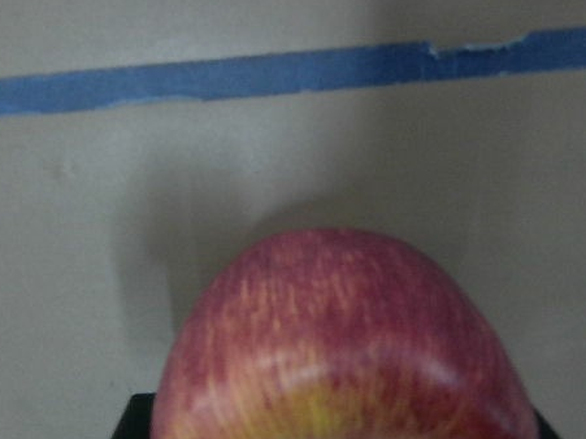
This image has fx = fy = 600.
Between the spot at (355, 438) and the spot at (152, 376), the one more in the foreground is the spot at (355, 438).
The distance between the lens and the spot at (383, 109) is 149 mm.
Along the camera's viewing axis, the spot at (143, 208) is 156 mm out.
